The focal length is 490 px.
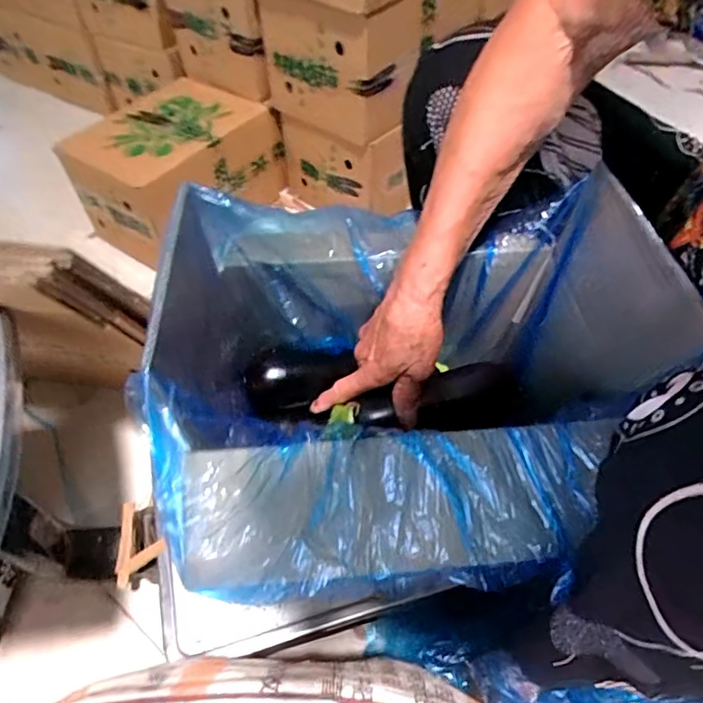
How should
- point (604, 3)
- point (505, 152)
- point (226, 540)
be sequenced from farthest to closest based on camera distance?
1. point (505, 152)
2. point (604, 3)
3. point (226, 540)

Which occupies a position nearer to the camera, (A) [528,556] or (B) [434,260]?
(A) [528,556]

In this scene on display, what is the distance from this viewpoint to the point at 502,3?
850mm

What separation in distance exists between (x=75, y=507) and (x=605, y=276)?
696 mm

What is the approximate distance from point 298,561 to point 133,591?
0.348 metres

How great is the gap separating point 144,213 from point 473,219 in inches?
22.84

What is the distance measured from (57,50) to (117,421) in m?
0.910

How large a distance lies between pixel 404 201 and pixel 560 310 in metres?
0.543

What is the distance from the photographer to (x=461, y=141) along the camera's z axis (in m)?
0.352

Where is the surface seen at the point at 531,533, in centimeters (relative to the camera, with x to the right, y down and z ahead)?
(11.5, 11.6, 31.6)

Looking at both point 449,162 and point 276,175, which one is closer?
point 449,162

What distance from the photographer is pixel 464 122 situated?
1.145 feet

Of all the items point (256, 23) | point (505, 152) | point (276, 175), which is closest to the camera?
point (505, 152)

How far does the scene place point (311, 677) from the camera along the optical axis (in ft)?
1.049

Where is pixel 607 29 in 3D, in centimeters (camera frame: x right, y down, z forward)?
(15.5, -19.6, 30.9)

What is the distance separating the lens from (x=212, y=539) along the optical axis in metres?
0.268

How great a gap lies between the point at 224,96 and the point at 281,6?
0.218 meters

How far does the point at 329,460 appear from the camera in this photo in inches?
12.32

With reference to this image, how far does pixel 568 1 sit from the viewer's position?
1.022ft

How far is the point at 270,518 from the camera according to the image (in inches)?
10.85

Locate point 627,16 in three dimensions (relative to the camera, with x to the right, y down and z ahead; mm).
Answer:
(160, -194, 296)

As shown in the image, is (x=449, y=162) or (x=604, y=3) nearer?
(x=604, y=3)

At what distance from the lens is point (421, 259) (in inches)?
14.70
